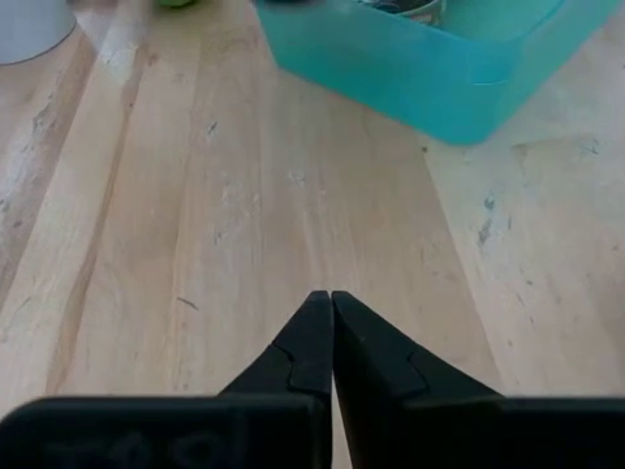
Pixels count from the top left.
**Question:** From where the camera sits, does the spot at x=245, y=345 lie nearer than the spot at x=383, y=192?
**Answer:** yes

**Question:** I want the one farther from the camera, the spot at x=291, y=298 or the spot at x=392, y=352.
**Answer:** spot at x=291, y=298

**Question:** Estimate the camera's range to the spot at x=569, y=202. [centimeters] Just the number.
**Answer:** 21.3

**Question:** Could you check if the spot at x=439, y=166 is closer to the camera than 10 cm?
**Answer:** no

